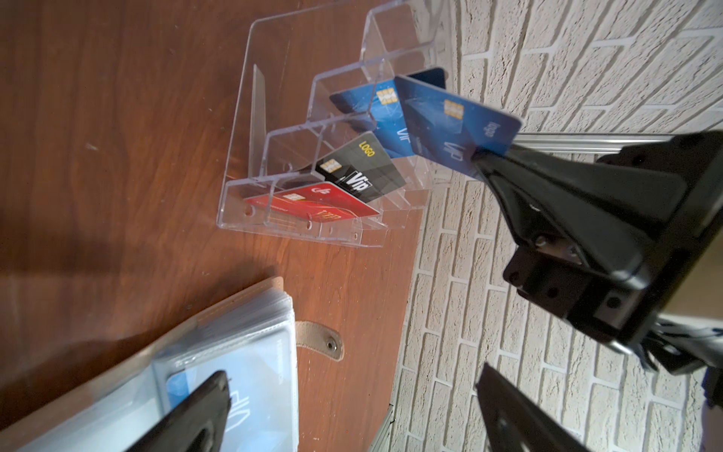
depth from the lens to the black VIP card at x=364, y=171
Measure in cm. Depth: 14.9 cm.
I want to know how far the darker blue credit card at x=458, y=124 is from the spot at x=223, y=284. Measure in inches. About 5.9 in, straight-line.
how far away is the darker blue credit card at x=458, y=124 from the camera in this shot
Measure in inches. Around 5.2 in.
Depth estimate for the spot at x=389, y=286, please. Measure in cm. It's roughly 48.4 cm from the lens.
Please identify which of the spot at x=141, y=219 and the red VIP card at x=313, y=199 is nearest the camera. The spot at x=141, y=219, it seems.
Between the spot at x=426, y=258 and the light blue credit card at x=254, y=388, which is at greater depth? The spot at x=426, y=258 is the farther one.
